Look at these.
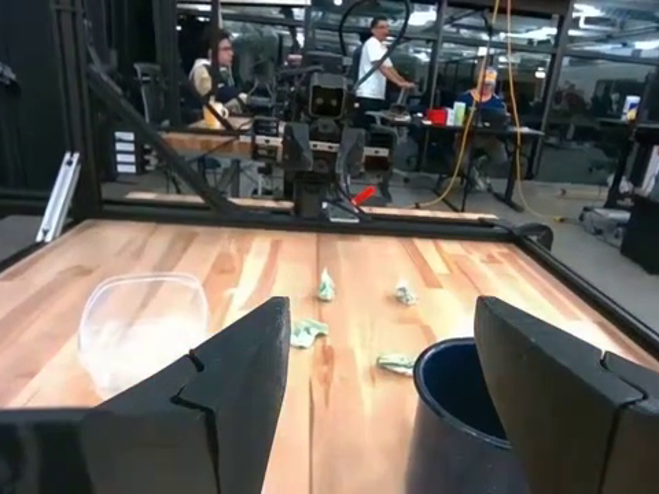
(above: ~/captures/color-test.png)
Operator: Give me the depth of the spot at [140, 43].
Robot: The spot at [140, 43] appears at a camera distance of 2715mm.
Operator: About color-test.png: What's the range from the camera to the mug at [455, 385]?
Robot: Seen from the camera, the mug at [455, 385] lies at a depth of 224mm.
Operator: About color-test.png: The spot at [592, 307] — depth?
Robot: The camera's distance to the spot at [592, 307] comes out to 546mm.
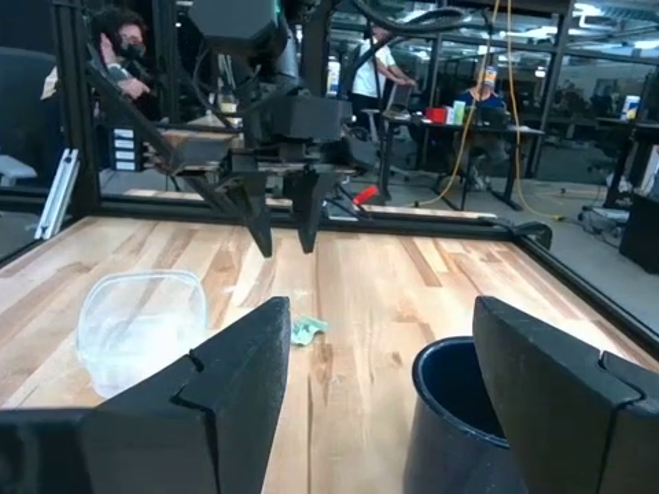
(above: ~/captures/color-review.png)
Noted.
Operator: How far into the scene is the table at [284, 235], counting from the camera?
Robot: The photo places the table at [284, 235] at a depth of 709mm.
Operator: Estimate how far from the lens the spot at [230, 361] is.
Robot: The spot at [230, 361] sits 72mm from the camera.
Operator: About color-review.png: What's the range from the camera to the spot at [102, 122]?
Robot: The range from the camera to the spot at [102, 122] is 722mm.
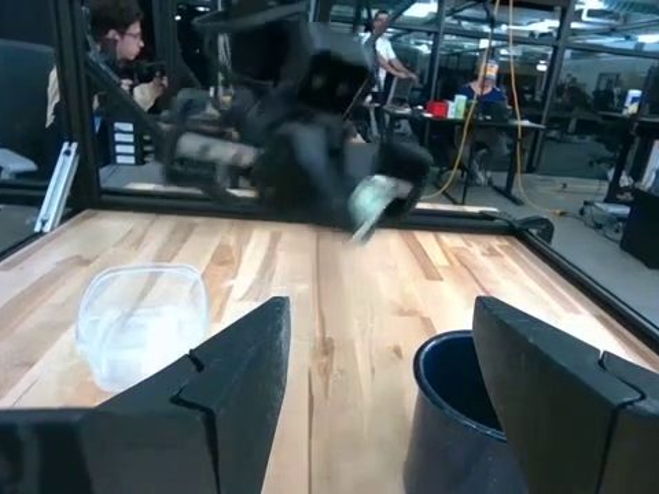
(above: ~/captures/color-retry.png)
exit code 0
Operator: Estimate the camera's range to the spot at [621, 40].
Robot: The range from the camera to the spot at [621, 40] is 3976mm.
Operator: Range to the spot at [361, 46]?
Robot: Measured from the camera, the spot at [361, 46] is 272mm away.
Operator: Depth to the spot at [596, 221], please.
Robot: The spot at [596, 221] sits 3606mm from the camera.
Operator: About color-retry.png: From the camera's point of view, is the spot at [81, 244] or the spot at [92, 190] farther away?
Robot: Of the spot at [92, 190] and the spot at [81, 244], the more remote from the camera is the spot at [92, 190].
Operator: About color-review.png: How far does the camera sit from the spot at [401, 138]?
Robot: The photo places the spot at [401, 138] at a depth of 4118mm.
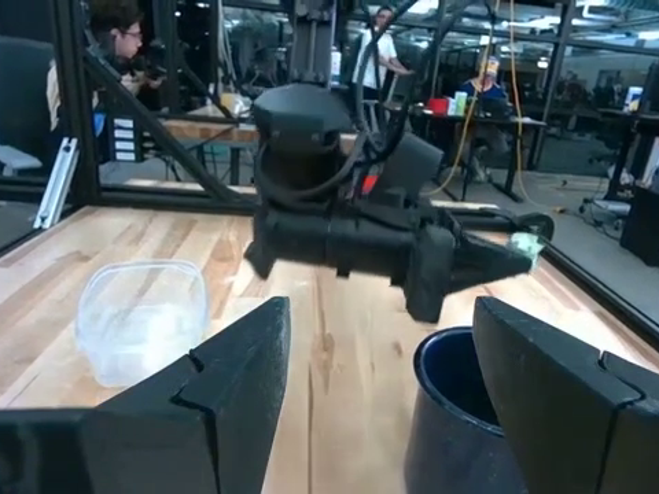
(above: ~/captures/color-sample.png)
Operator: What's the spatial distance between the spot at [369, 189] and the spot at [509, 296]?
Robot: The vector from the spot at [369, 189] to the spot at [509, 296] has a length of 293mm.
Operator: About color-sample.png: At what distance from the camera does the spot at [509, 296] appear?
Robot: The photo places the spot at [509, 296] at a depth of 531mm.
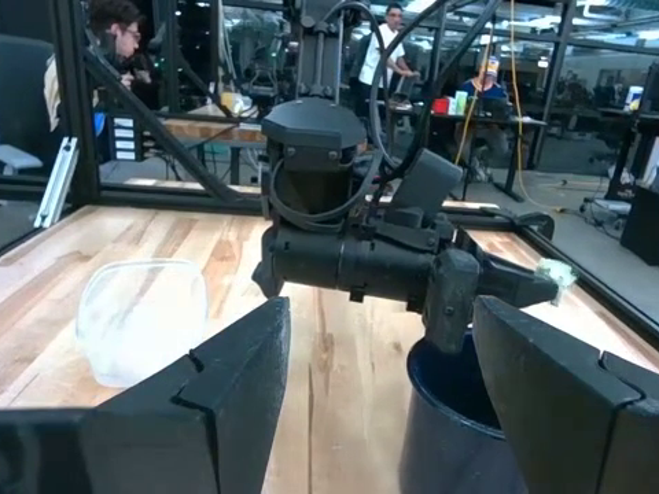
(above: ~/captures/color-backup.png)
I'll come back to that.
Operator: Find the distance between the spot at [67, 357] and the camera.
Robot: The distance from the camera to the spot at [67, 357] is 368mm.
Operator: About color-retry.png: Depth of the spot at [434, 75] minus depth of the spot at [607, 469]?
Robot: Seen from the camera, the spot at [434, 75] lies further off than the spot at [607, 469] by about 3915mm.
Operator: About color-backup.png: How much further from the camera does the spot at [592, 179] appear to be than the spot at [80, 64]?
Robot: Along the optical axis, the spot at [592, 179] is offset behind the spot at [80, 64] by 3803mm.
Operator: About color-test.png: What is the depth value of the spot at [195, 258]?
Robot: The spot at [195, 258] sits 611mm from the camera.
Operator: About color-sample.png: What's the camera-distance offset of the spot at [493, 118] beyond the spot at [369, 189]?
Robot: The extra depth of the spot at [493, 118] over the spot at [369, 189] is 3442mm.
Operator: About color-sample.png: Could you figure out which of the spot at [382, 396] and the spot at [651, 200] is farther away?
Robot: Of the spot at [382, 396] and the spot at [651, 200], the more distant from the viewpoint is the spot at [651, 200].
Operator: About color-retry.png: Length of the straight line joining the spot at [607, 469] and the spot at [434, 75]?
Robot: The distance from the spot at [607, 469] to the spot at [434, 75] is 4324mm.
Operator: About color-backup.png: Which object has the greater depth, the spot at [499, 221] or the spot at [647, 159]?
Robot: From the camera's viewpoint, the farther of the spot at [499, 221] and the spot at [647, 159] is the spot at [647, 159].
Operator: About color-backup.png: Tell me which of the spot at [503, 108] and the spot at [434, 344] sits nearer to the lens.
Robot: In the depth comparison of the spot at [503, 108] and the spot at [434, 344], the closer one is the spot at [434, 344].
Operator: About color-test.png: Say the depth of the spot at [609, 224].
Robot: The spot at [609, 224] lies at roughly 3511mm from the camera.
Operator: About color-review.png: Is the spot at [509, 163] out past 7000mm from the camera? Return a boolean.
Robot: False
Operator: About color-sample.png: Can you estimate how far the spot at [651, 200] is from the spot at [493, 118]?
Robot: A straight line from the spot at [493, 118] to the spot at [651, 200] would be 1387mm long.
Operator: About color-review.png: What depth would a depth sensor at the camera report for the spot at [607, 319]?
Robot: Measured from the camera, the spot at [607, 319] is 518mm away.
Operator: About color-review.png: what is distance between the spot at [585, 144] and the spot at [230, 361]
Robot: The distance from the spot at [585, 144] to the spot at [230, 361] is 4954mm.
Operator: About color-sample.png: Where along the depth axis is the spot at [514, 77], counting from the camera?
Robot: From where the picture was taken, the spot at [514, 77] is about 3971mm away.
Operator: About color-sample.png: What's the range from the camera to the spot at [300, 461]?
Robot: The distance from the camera to the spot at [300, 461] is 287mm.
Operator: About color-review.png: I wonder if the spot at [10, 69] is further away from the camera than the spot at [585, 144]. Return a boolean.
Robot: False
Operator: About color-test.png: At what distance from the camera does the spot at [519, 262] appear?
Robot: The camera sees the spot at [519, 262] at a depth of 681mm.
